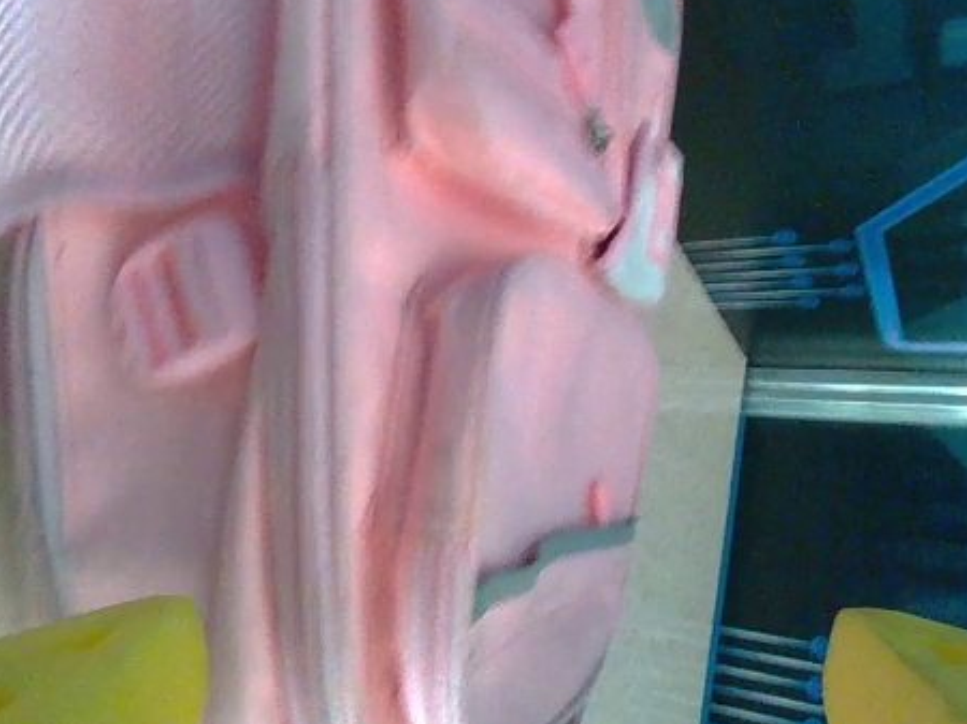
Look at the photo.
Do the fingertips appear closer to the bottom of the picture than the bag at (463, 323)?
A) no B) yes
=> B
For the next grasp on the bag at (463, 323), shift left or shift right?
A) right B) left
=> B
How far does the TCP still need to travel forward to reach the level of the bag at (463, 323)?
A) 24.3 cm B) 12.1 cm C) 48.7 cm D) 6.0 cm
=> B
